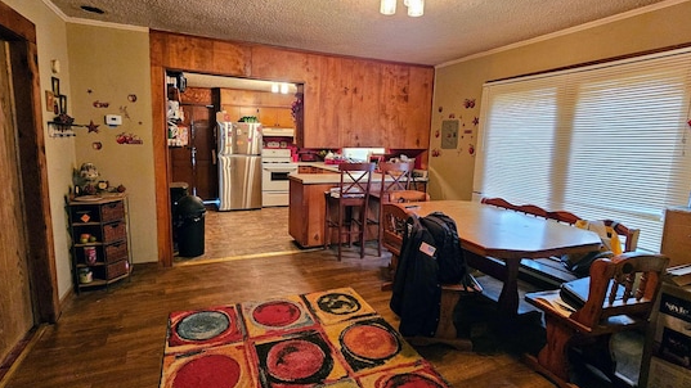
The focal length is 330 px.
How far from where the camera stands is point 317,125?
13.3ft

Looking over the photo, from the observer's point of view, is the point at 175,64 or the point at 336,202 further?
the point at 336,202

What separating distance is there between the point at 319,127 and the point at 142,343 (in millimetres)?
2861

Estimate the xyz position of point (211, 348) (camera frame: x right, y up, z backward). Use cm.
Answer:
(-84, -96, -204)

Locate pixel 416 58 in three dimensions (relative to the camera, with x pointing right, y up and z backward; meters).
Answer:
(0.84, 1.65, -4.13)

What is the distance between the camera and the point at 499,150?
3695 mm

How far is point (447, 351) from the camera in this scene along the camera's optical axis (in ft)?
7.19

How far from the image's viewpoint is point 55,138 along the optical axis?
2426 millimetres

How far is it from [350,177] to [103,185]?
2411 millimetres

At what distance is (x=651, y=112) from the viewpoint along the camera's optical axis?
255 cm

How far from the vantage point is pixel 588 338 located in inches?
76.9

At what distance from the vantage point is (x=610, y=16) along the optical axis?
107 inches

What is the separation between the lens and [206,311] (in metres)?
2.48

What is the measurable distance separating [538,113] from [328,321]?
8.94 ft

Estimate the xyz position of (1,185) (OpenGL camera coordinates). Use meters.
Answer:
(-2.08, 0.05, -1.89)

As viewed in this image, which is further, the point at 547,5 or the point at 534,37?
the point at 534,37

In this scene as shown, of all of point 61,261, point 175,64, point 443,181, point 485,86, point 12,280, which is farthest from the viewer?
point 443,181

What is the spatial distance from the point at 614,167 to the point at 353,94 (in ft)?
8.74

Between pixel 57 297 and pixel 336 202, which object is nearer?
pixel 57 297

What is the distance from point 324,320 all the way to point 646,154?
8.57 ft

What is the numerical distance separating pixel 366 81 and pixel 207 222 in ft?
10.8

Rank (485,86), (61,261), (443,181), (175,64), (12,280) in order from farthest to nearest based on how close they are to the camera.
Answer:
(443,181)
(485,86)
(175,64)
(61,261)
(12,280)

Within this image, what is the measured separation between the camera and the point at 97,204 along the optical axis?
2640 mm
